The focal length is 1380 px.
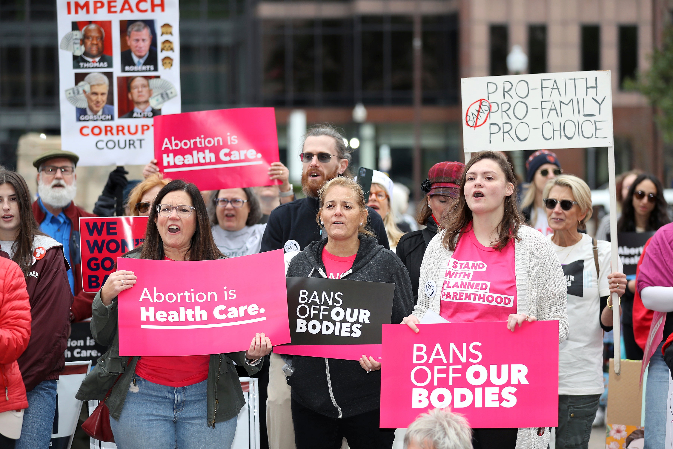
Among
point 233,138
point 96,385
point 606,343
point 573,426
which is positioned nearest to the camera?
point 96,385

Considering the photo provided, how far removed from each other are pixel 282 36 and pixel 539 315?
6487 cm

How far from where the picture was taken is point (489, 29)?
69.6 metres

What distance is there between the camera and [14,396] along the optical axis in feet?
23.4

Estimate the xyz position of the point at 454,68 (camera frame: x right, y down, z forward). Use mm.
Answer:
(6114, -8076, 71562)

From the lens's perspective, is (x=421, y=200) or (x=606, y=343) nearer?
(x=421, y=200)

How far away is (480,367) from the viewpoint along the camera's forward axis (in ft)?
22.8

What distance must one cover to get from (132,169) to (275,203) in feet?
16.7

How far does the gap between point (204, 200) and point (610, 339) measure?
4.30 metres

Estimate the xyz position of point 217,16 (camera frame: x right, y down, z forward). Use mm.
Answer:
(-5930, -10362, 68750)

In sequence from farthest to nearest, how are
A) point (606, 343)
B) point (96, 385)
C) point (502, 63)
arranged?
point (502, 63) > point (606, 343) > point (96, 385)

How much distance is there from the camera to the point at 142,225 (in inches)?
396

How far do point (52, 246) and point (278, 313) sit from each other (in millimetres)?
1411

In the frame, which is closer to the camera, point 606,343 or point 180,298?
point 180,298

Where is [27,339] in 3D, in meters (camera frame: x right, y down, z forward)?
(-1.57, 0.58, 7.02)

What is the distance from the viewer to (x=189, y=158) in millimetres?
11117

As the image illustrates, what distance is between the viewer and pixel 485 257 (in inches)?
278

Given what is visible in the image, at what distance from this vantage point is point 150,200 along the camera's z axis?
10.8 metres

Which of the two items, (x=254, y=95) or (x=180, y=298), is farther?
(x=254, y=95)

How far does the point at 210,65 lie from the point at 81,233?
60019mm

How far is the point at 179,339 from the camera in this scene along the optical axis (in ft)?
24.0

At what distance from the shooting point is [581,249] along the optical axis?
960 cm

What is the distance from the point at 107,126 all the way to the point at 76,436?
3055 mm
